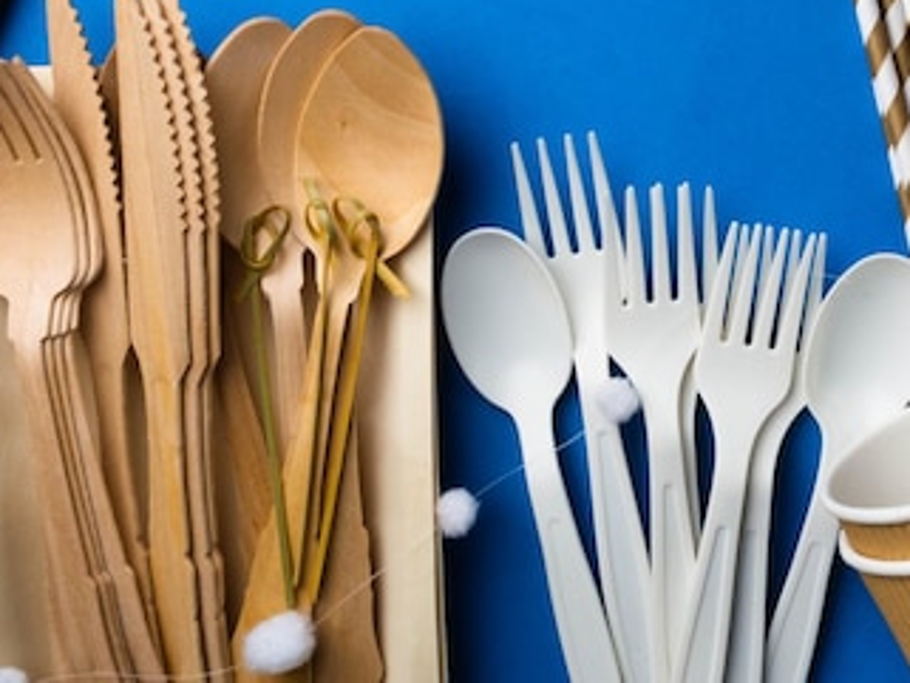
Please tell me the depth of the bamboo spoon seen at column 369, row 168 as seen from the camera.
701 mm

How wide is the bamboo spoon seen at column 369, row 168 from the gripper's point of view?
34 mm

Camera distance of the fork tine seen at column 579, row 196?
712 mm

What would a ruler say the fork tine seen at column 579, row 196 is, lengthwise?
31 mm

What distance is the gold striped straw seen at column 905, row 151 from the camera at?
685 mm

